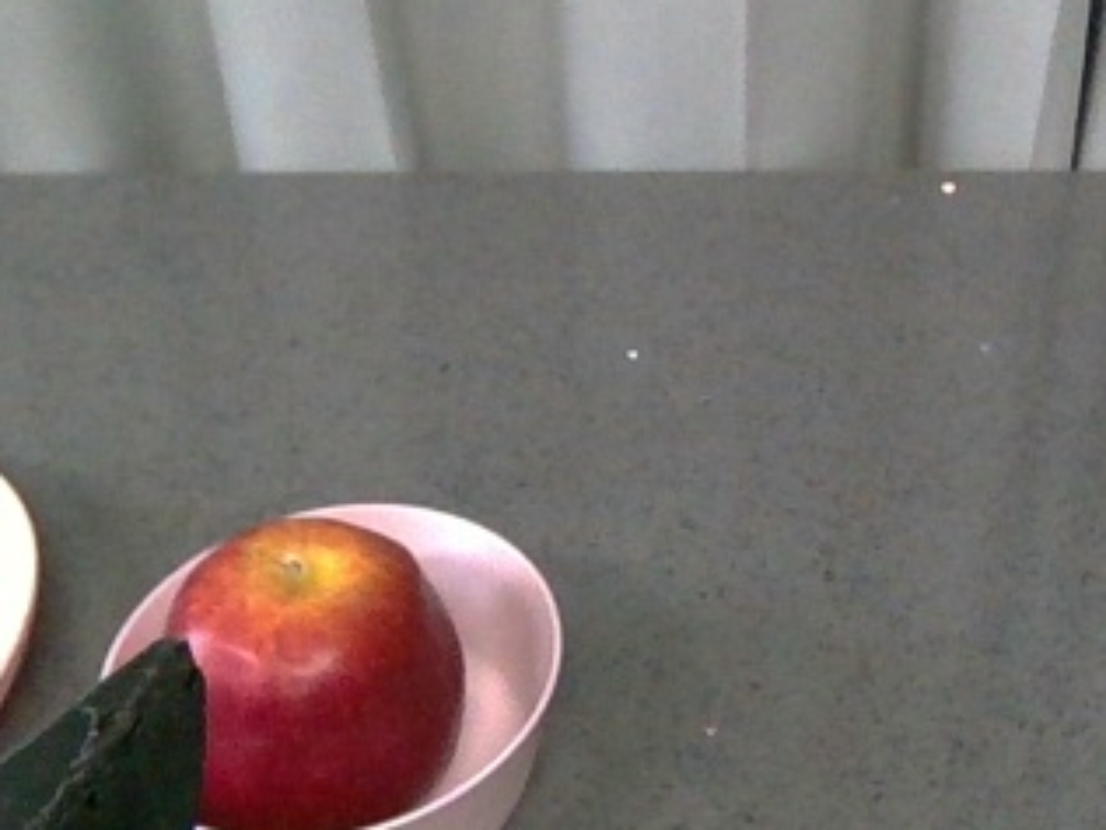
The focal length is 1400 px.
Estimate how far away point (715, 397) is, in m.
0.546
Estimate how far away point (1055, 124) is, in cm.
68.6
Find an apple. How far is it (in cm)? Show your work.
Pixel: (320, 632)
Edge pixels: (290, 515), (348, 828)
Span in pixels = √((348 - 290)² + (828 - 515)²) = 318 px
True span ≈ 8.1 cm
Depth = focal length · true span / span in pixels = 1400 · 8.1 / 318 = 35.7 cm
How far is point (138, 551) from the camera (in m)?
0.472
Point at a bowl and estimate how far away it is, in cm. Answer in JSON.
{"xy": [498, 597], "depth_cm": 39.9}
